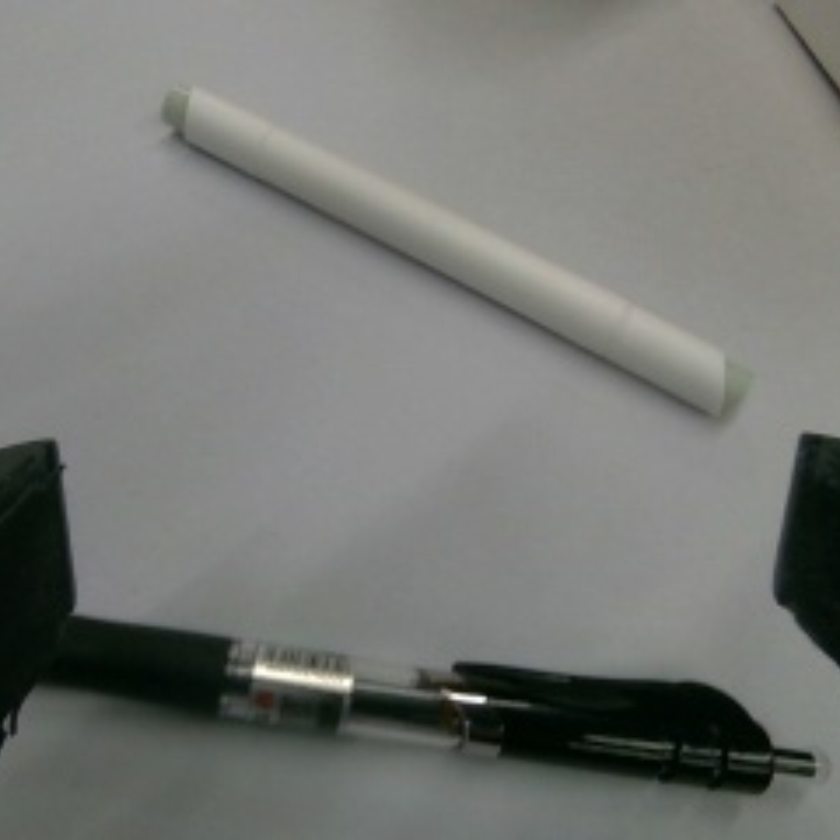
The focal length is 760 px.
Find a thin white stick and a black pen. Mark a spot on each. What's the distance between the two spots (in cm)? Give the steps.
Thin white stick: at (558, 299), depth ≈ 16.0 cm
Black pen: at (666, 729), depth ≈ 11.6 cm
Gap in the image plane ≈ 7.4 cm
Depth gap = 16.0 - 11.6 = 4.4 cm
Straight-line distance = sqrt(gap in the image plane^2 + depth gap^2) = sqrt(7.4^2 + 4.4^2) = 8.6 cm
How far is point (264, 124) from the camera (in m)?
0.175
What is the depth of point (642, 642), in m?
0.132
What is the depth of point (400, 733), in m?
0.116
